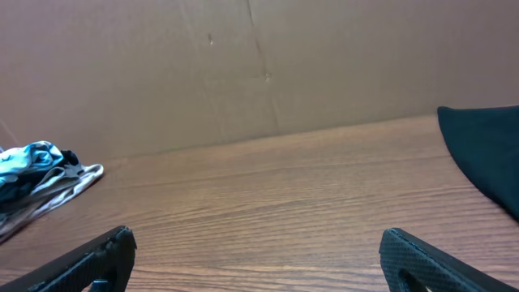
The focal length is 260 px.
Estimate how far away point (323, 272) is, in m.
0.288
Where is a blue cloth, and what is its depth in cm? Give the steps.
Location: (35, 158)
Opposite edges: (24, 148), (32, 172)
Apparent span = √((32 - 24)² + (172 - 148)²) = 25 px
Physical span ≈ 5.3 cm
Depth = focal length · physical span / apparent span = 260 · 5.3 / 25 = 55.1 cm
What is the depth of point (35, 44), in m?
0.646
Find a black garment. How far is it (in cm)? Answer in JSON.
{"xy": [480, 130], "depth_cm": 43.4}
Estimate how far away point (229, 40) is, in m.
0.572
